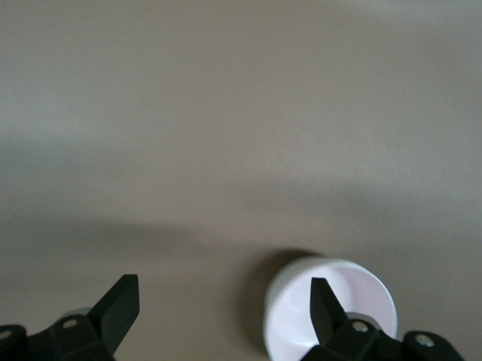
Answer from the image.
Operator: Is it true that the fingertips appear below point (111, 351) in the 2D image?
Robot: nope
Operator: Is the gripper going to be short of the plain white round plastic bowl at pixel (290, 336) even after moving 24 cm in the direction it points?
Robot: nope
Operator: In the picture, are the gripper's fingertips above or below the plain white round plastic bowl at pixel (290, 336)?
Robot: above
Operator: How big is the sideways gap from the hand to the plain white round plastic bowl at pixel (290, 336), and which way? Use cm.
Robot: right by 5.5 cm
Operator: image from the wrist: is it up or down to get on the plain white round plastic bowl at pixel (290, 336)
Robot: down
